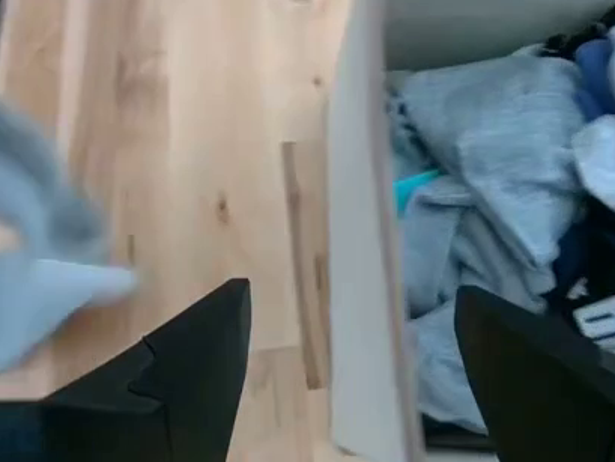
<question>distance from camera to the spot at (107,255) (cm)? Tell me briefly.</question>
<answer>The spot at (107,255) is at a depth of 36.2 centimetres.</answer>
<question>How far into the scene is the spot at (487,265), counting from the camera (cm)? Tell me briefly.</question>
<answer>From the viewpoint of this photo, the spot at (487,265) is 25.6 centimetres away.</answer>
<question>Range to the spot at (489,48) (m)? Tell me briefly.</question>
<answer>Looking through the camera, the spot at (489,48) is about 0.363 metres away.</answer>
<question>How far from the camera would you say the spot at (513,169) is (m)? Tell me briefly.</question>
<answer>The spot at (513,169) has a depth from the camera of 0.259 metres.</answer>
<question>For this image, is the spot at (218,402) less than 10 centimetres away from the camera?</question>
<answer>yep</answer>
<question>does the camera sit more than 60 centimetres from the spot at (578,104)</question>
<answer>nope</answer>
